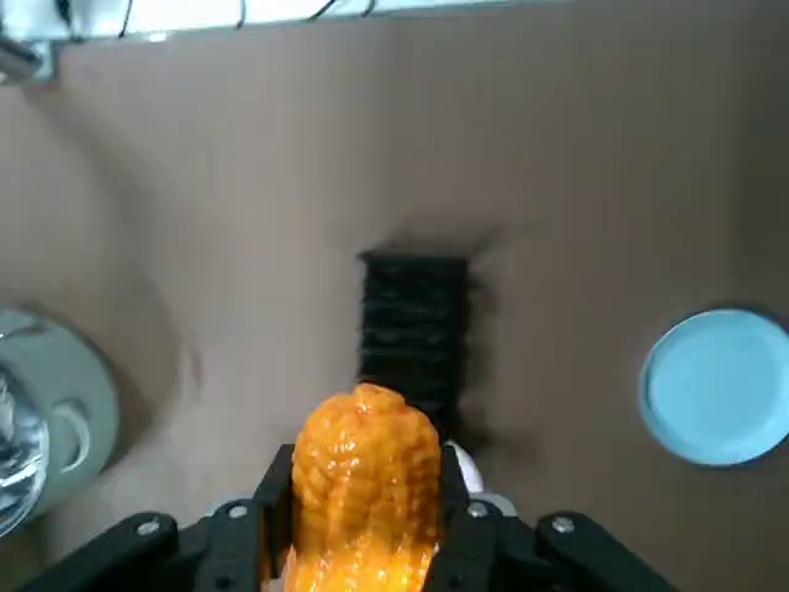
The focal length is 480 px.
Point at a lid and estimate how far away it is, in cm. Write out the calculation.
Position in the image: (716, 373)
Edges: (714, 310), (714, 464)
Apparent span = 464 - 310 = 154 px
Physical span ≈ 18.6 cm
Depth = focal length × physical span / apparent span = 480 × 18.6 / 154 = 58.0 cm
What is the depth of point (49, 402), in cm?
51.4
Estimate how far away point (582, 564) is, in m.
0.09
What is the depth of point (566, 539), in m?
0.10
